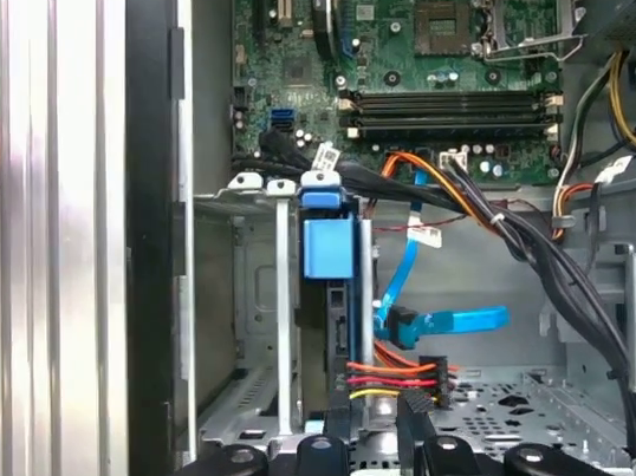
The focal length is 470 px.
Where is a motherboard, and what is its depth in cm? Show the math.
Pixel: (361, 57)
Edge pixels: (234, 65), (559, 65)
Size in pixels = 559 - 234 = 325 px
True size ≈ 24.2 cm
Distance from the camera = focal length · true size / size in pixels = 470 · 24.2 / 325 = 35.0 cm
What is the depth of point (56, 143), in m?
0.377
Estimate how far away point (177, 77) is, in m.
0.201
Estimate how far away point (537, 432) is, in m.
0.260
